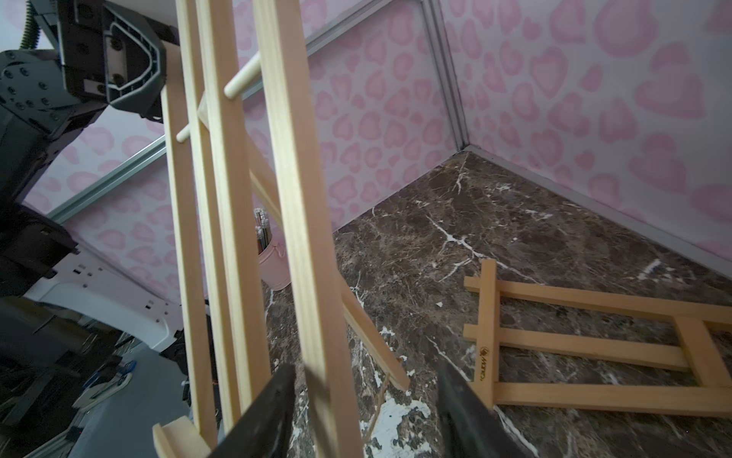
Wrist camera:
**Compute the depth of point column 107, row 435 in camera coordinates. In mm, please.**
599 mm

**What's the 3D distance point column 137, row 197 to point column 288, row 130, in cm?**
78.9 cm

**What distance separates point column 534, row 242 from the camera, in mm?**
432 mm

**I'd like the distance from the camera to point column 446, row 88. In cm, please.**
68.0 cm

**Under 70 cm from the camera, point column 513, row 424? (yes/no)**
Yes

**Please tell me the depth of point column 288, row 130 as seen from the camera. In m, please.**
0.084 m

